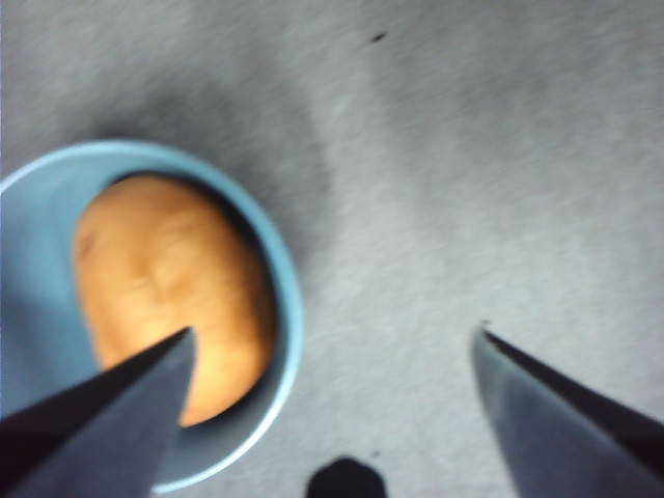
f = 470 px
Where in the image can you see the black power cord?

Not in frame.

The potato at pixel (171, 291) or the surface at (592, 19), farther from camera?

The surface at (592, 19).

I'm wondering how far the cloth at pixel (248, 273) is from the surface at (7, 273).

Not in frame.

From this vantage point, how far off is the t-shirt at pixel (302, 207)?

Can't see any t-shirt.

